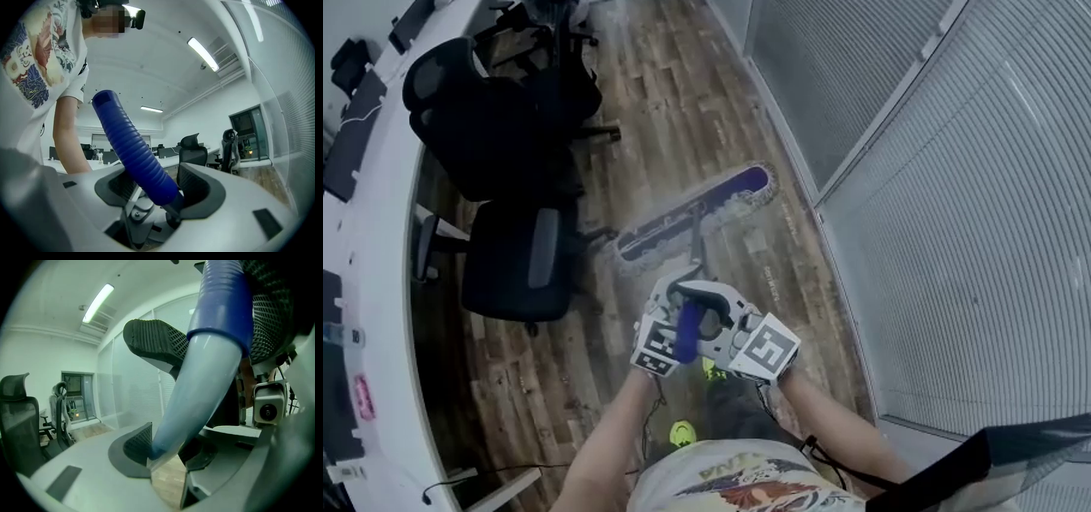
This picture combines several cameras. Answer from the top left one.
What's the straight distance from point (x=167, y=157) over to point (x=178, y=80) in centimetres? 293
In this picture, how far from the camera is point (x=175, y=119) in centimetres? 455
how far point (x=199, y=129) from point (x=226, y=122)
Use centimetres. 120
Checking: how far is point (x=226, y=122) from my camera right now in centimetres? 223
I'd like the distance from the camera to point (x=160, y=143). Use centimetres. 528
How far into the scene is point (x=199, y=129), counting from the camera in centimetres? 319
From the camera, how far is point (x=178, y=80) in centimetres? 286
